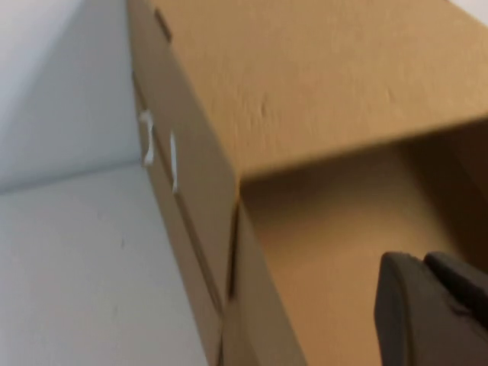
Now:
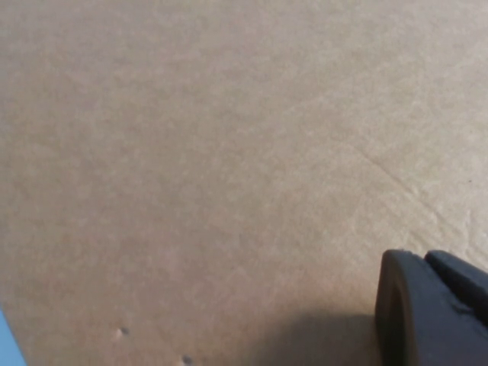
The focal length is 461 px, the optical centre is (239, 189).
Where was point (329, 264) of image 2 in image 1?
[301, 88]
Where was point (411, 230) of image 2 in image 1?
[338, 85]
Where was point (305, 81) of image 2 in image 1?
[316, 37]
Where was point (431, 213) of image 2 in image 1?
[349, 82]
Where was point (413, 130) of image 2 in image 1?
[357, 58]
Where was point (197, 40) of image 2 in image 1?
[272, 18]
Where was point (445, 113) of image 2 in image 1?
[376, 55]
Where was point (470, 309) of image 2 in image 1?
on the gripper
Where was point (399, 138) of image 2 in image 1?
[349, 60]
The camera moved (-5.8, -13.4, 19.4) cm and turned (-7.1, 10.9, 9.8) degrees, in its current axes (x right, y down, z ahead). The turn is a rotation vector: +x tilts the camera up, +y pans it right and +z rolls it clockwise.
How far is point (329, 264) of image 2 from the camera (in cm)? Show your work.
In image 1: (301, 88)
Lens distortion: small
Without the rotation = (301, 88) rotated by (7.1, -10.9, -9.8) degrees = (190, 25)
Disparity in y = 25 - 264 = -239 px
Pixels from centre = 25 - 189 = -164 px
Depth = (focal length * move down - pixels from centre * move ahead) / disparity = (461 * (-13.4) - (-164) * 19.4) / (-239) = (-6177.4 - (-3181.6)) / (-239) = -2995.8 / (-239) = 12.5 cm
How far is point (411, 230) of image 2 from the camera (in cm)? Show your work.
In image 1: (338, 85)
Lens distortion: small
Without the rotation = (338, 85) rotated by (7.1, -10.9, -9.8) degrees = (227, 17)
Disparity in y = 17 - 230 = -213 px
Pixels from centre = 17 - 189 = -172 px
Depth = (focal length * move down - pixels from centre * move ahead) / disparity = (461 * (-13.4) - (-172) * 19.4) / (-213) = (-6177.4 - (-3336.8)) / (-213) = -2840.6 / (-213) = 13.3 cm
